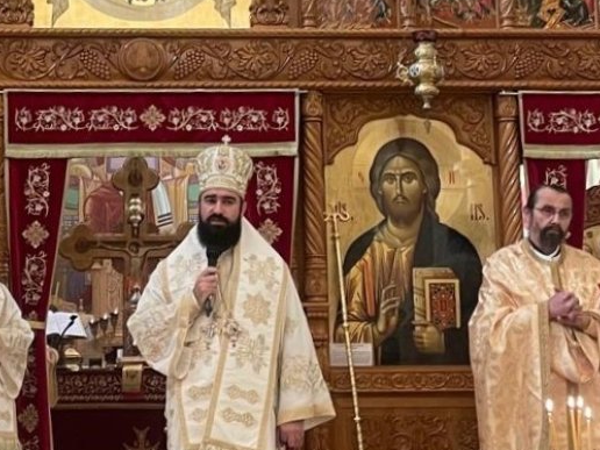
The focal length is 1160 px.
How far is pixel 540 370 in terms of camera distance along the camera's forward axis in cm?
632

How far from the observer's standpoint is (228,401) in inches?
211

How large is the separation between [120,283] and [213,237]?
633cm

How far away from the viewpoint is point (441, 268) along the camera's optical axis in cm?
761

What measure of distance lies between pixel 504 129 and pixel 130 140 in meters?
2.43

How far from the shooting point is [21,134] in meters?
7.20

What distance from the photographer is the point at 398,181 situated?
7679 millimetres

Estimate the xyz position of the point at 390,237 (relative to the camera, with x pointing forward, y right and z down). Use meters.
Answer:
(7.61, 0.58, 0.08)

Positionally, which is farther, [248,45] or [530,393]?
[248,45]

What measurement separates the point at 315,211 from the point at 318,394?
2.15 metres

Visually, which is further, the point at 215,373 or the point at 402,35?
the point at 402,35

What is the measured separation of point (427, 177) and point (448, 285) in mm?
726

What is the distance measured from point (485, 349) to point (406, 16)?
2.43 meters

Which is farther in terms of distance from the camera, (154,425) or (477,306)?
(154,425)

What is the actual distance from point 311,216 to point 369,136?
713 millimetres

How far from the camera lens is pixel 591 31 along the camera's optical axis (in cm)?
786

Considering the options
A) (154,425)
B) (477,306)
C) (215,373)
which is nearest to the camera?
(215,373)

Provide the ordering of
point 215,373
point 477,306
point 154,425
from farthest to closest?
point 154,425
point 477,306
point 215,373

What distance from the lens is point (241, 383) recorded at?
5408 millimetres

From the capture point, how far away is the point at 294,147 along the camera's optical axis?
7.43 meters

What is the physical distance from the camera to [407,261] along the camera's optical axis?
760 centimetres

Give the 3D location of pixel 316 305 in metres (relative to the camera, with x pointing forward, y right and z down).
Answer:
(7.31, 0.10, 0.51)

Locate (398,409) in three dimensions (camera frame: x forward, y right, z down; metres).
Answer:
(7.34, 0.61, 1.16)
